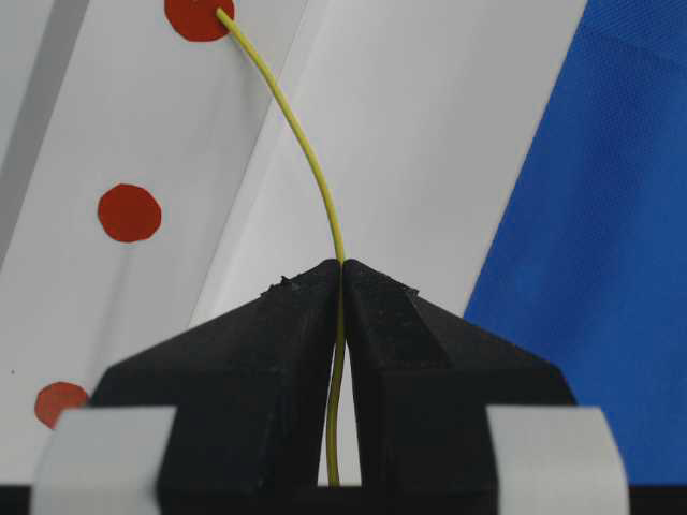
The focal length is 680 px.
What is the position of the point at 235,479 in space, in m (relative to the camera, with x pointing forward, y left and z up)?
(0.061, 0.009, -0.020)

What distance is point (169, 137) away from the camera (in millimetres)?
187

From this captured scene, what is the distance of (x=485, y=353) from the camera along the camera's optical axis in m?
0.085

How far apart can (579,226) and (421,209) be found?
2.31 inches

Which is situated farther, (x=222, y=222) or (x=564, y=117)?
(x=564, y=117)

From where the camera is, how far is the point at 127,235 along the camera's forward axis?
190 mm

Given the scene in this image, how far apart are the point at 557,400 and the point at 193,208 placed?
0.138 meters

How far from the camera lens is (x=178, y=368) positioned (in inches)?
3.03

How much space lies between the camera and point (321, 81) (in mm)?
211

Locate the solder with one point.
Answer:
(311, 162)

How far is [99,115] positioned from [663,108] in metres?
0.182

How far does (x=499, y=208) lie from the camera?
224 mm

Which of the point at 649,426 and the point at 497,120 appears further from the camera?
the point at 649,426

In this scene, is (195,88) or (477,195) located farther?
(477,195)

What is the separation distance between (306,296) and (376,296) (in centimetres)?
1.3

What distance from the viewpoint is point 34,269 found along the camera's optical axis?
0.189 metres

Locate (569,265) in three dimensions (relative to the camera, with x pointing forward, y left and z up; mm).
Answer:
(238, -83, -4)

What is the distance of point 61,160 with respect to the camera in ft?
0.604
